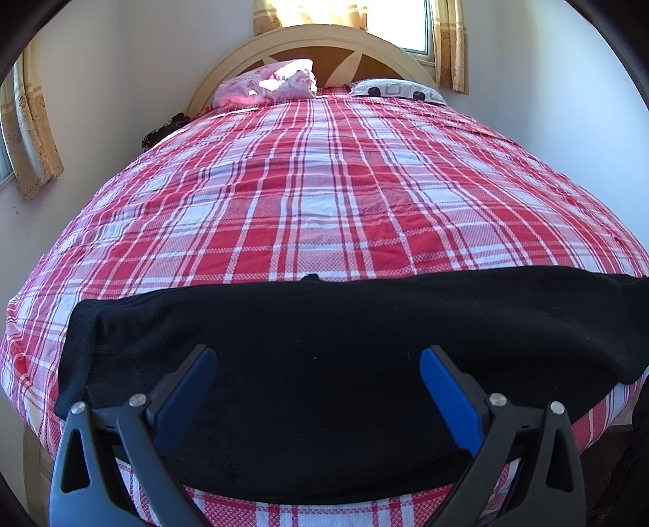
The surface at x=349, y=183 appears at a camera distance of 33 cm.
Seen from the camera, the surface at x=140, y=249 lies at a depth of 26 cm.
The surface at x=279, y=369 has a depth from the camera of 14 cm.
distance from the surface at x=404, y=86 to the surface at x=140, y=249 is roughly 152 cm
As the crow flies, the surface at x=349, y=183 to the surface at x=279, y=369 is 27 cm.
